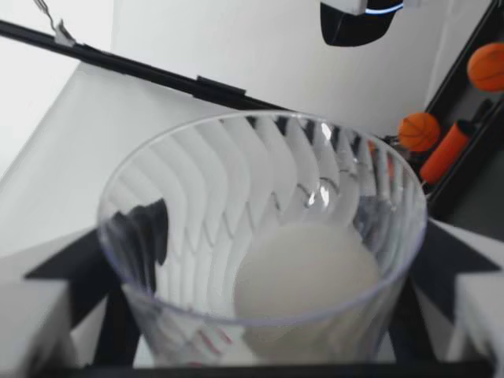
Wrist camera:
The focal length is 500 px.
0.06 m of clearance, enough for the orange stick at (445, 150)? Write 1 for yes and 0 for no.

1

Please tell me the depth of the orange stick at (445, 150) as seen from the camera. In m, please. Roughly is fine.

0.73

